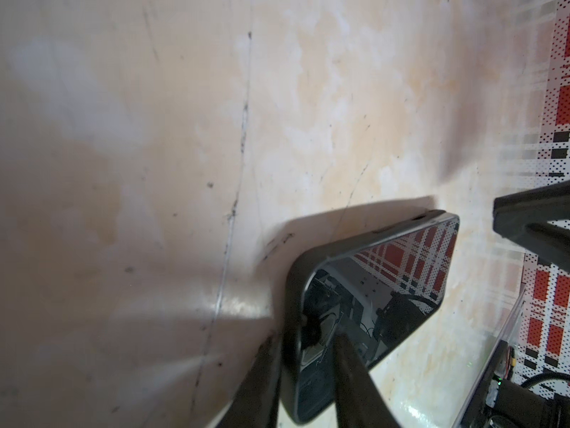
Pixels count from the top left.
[request] Is pixel (137,162) located more distant from the camera compared to the dark grey phone case at (292,293)?
[reply] No
[request] Is pixel (558,301) located more distant from the camera compared to pixel (296,66)?
[reply] Yes
[request] What distance is pixel (274,270) from the camera at in centimeters?
[reply] Approximately 9.5 cm.
[request] How far do you reckon pixel (296,66) is from the dark grey phone case at (292,293) in centimeters?
[reply] They're about 7.8 cm apart.
[request] From the camera, how far is pixel (267,366) in centimeters?
[reply] Roughly 7.6 cm from the viewpoint.
